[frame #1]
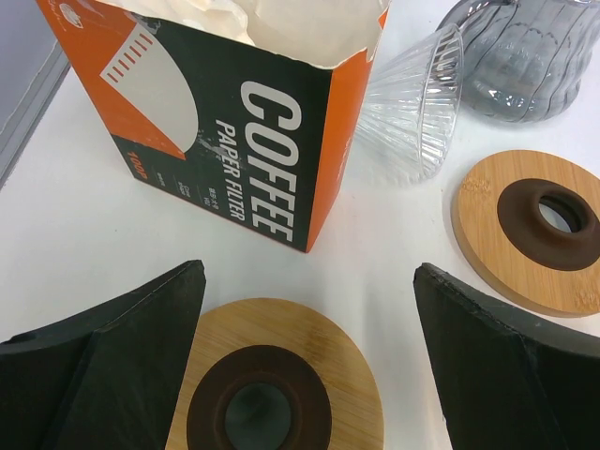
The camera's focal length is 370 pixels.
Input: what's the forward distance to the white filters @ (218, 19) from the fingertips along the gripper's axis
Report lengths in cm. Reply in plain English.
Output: Close to 10.3 cm.
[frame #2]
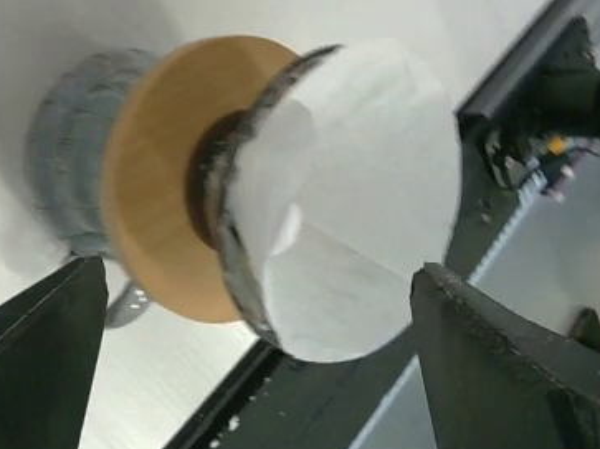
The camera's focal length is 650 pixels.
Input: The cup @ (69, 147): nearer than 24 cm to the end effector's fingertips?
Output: Yes
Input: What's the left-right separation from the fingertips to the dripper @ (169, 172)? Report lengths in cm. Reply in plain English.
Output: Maybe 3.3 cm to the left.
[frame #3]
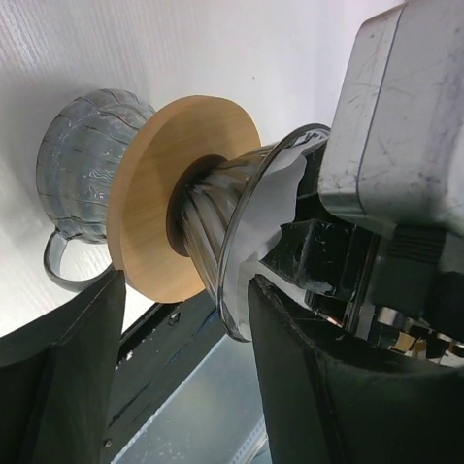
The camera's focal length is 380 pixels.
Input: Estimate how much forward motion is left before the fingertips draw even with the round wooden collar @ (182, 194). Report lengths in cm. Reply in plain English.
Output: The round wooden collar @ (182, 194) is 6.2 cm ahead.
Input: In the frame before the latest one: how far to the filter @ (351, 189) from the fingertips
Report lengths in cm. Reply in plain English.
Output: About 6.9 cm from the filter @ (351, 189).
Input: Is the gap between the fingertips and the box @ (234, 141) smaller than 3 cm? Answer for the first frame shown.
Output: No
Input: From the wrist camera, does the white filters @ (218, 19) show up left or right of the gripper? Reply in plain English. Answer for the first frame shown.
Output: Left, no doubt.
